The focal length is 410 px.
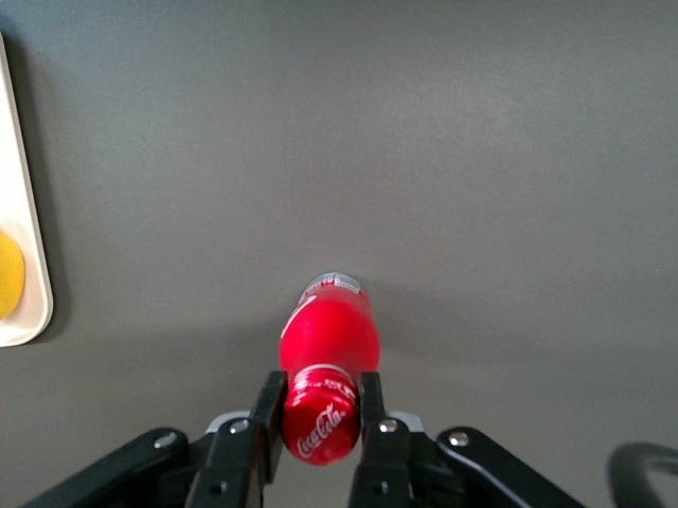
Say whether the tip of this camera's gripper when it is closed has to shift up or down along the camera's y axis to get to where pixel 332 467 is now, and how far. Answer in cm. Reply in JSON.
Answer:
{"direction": "down", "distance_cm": 11.5}

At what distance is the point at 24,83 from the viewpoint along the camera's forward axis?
30.6 cm

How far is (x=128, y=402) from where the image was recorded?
32.2 cm

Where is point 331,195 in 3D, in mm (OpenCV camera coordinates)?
(-9, -44, 305)

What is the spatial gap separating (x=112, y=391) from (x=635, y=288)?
1.346 feet

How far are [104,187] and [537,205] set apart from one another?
0.327 meters

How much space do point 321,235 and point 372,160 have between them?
67mm

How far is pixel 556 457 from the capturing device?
31.4 cm

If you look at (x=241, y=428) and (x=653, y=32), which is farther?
(x=653, y=32)

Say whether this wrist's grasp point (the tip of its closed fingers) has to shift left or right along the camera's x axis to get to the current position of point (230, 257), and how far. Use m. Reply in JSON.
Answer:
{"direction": "left", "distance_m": 0.077}

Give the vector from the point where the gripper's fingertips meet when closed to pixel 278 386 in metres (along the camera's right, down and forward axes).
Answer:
(-0.013, -0.008, -0.017)

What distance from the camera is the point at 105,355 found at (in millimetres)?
320

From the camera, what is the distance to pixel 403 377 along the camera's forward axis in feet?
1.028

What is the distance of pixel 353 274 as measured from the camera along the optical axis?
1.011 ft

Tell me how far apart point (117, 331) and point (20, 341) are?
7.3 cm

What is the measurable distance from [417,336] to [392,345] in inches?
0.81

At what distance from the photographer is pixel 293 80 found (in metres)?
0.299

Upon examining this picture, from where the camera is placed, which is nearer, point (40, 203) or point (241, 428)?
point (241, 428)

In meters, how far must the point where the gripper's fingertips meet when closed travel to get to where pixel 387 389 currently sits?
0.173

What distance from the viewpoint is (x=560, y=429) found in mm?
312

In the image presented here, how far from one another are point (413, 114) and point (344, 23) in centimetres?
8.3

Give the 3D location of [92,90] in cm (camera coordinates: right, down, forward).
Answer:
(-18.9, -12.4, 30.4)

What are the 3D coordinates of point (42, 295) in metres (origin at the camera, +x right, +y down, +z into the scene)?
(-0.234, 0.032, 0.315)

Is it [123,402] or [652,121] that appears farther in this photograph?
[123,402]

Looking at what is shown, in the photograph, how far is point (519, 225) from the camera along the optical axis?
30.1cm
